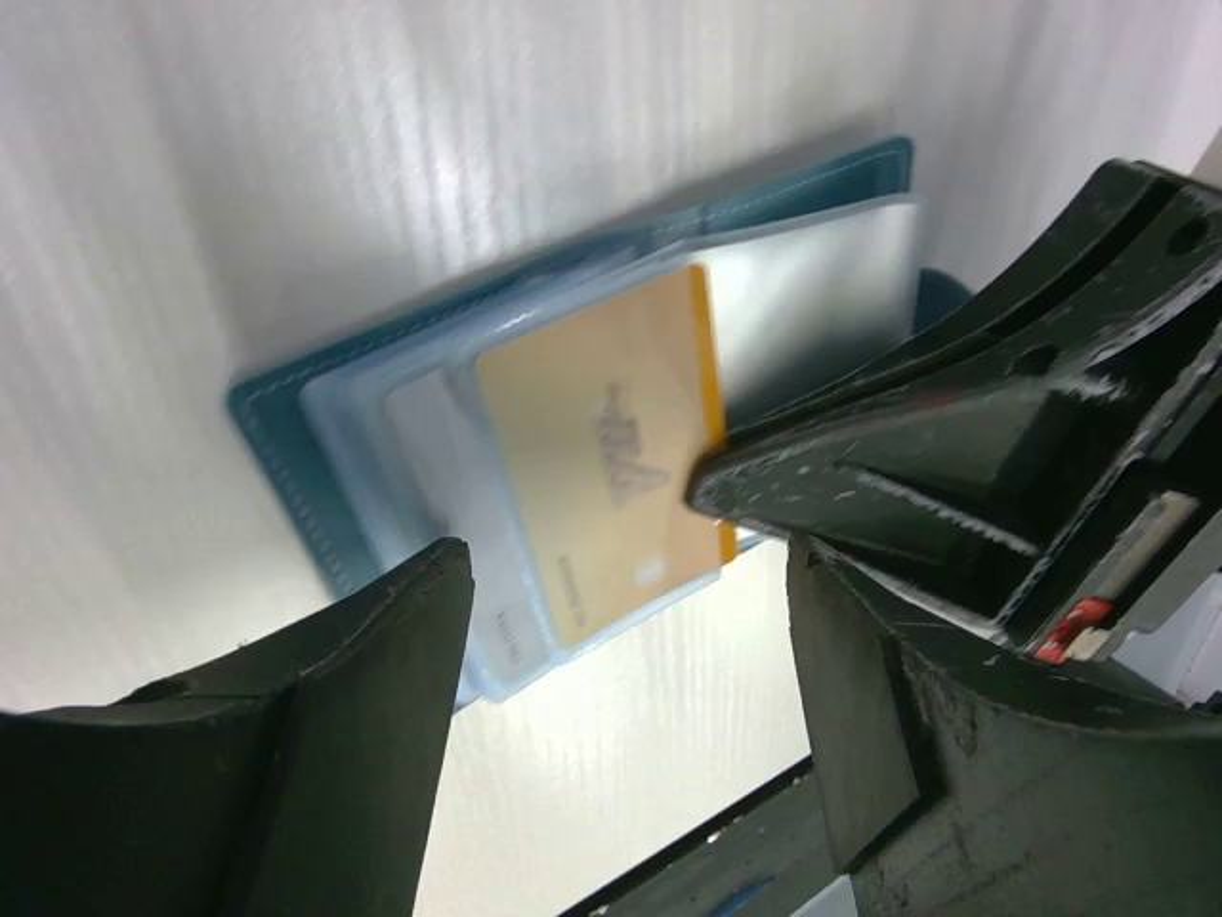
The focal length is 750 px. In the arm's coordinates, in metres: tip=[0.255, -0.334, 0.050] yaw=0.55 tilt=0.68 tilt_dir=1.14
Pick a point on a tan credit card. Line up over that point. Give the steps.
Tan credit card: at (604, 400)
Going straight down, the gripper lands at: (571, 506)
Error right in the image ≈ 0.009 m
Error up in the image ≈ 0.024 m
Image right, in the arm's axes = (cos(yaw), sin(yaw)) = (cos(0.55), sin(0.55)) = (0.853, 0.523)
Image up, in the arm's axes = (-sin(yaw), cos(yaw)) = (-0.523, 0.853)
Move = error right · image right + error up · image up = 0.009 · (0.853, 0.523) + 0.024 · (-0.523, 0.853) = (-0.005, 0.025) m
New position = tip + move = (0.255, -0.334) + (-0.005, 0.025) = (0.250, -0.309) m
Distance to move = √((-0.005)² + 0.025²) = 0.025 m
Lined up before the move (within 0.02 m)? 0.025 ≥ 0.02, so no
